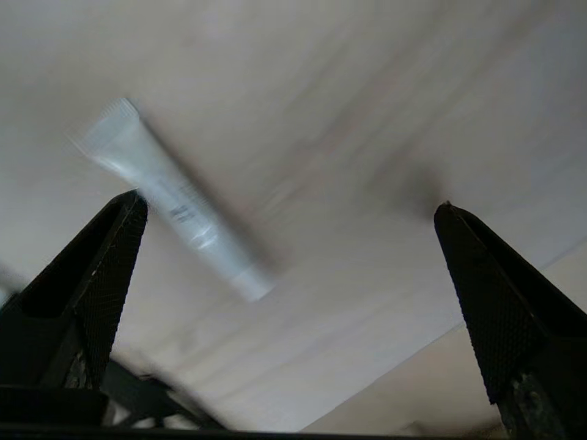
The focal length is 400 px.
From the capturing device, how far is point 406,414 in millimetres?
1281

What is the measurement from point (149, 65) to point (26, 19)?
0.111 feet

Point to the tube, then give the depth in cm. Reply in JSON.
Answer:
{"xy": [172, 195], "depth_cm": 12.1}

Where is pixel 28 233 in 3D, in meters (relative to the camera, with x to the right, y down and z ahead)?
(-0.089, 0.004, 0.124)

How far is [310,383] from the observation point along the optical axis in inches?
6.12

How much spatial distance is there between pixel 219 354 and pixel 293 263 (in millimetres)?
49

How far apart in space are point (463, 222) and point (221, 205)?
7.0 centimetres

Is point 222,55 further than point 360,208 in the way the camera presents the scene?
No

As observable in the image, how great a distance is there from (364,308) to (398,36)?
0.087 metres

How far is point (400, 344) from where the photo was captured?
0.485ft

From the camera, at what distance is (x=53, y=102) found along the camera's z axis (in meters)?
0.107

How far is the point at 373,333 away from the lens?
0.479 feet

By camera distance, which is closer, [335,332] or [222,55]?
[222,55]

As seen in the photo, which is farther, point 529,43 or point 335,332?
point 335,332

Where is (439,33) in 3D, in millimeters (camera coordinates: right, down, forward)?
(38, -49, 107)

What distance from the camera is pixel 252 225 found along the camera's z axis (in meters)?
0.127

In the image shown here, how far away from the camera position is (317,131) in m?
0.116

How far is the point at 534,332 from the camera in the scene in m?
0.081
